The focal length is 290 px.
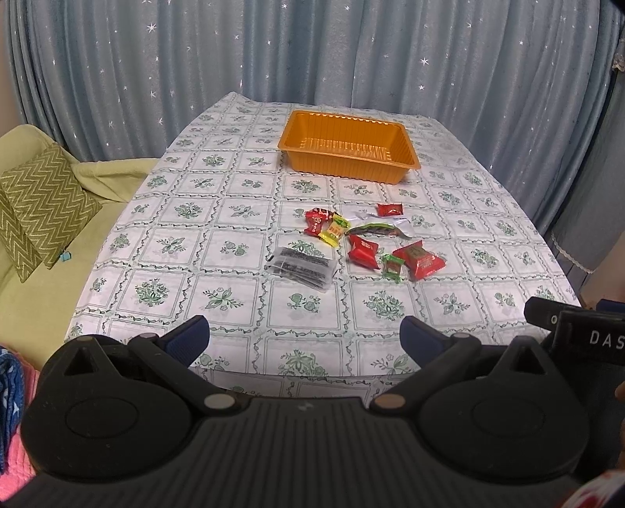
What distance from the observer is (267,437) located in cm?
4.9

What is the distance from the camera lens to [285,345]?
311 millimetres

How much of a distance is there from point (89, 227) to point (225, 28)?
2.915 ft

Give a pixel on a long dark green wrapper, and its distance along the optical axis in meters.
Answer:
(377, 231), 0.459 meters

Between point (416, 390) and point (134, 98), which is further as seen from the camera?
point (134, 98)

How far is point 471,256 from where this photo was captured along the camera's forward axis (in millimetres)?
428

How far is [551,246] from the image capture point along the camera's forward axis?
3.664ft

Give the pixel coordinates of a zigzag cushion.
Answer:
(39, 207)

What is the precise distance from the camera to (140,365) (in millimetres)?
78

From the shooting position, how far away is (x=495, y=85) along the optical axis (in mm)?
851

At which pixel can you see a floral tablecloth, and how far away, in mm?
(234, 242), 422 mm

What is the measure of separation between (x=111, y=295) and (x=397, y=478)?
41.0 centimetres

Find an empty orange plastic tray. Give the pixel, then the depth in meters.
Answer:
(406, 149), 0.570 meters

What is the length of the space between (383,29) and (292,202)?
0.77 metres

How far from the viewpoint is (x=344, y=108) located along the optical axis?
3.011 ft

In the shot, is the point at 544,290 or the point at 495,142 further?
the point at 495,142

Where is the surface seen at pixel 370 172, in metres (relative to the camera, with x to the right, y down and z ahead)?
(0.127, -0.146, 0.544)

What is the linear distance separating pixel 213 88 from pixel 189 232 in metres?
0.75

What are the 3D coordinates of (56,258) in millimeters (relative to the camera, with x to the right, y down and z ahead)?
(-884, 39, 757)

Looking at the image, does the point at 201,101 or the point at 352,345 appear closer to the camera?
the point at 352,345

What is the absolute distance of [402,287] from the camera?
0.38 metres
